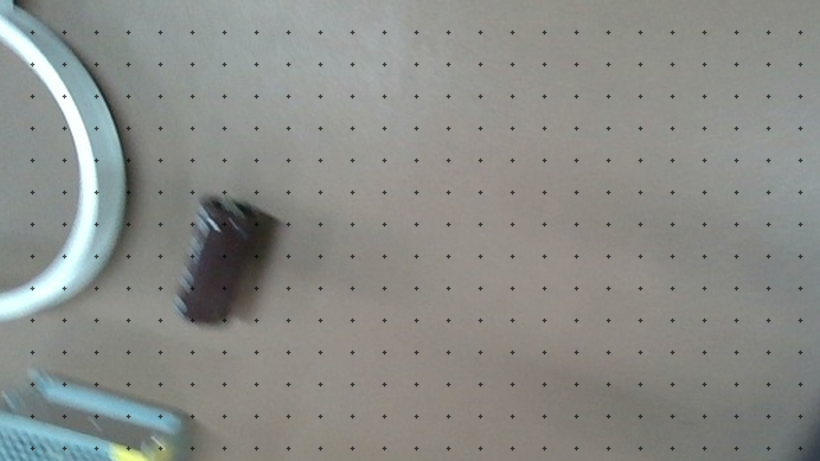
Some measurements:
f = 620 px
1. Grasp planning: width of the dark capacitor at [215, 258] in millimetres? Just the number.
26
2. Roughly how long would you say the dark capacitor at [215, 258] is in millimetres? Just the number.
65
